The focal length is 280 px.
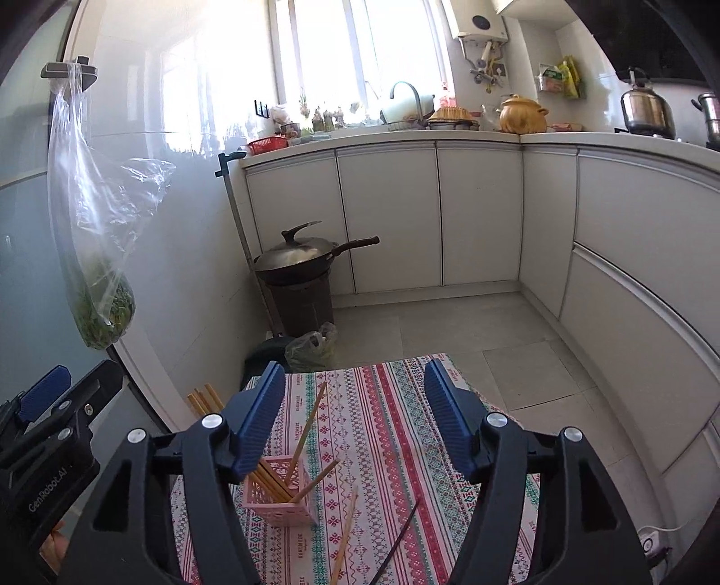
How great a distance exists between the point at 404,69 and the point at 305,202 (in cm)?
117.1

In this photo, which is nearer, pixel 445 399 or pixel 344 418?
pixel 445 399

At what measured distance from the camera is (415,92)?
115.3 cm

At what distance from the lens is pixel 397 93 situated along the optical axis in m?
1.144

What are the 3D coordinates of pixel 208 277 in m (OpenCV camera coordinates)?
(-0.468, -0.066, 0.797)

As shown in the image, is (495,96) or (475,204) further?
(495,96)

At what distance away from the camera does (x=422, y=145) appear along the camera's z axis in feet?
3.170

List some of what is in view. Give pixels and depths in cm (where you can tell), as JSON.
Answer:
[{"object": "dark chopstick", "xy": [396, 542]}, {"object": "bright window", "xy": [355, 49]}, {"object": "covered wok", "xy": [296, 256], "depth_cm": 91.8}, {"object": "yellow clay pot", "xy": [522, 114], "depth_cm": 79.8}, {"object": "faucet", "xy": [418, 101], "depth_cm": 118.5}, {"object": "dark bin", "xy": [301, 306], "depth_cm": 102.6}]

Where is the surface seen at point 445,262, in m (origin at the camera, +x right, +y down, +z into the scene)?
(0.407, -0.162, 1.199)

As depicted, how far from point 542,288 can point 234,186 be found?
4.407ft

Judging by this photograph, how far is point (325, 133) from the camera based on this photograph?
143.1 cm

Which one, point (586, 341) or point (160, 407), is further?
point (586, 341)

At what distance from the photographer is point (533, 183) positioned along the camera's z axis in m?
0.906

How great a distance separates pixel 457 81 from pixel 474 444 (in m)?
1.861

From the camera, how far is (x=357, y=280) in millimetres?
1263

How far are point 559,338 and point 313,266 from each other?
1.015 m

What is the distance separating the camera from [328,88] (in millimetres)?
1379

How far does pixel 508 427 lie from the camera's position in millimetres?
69
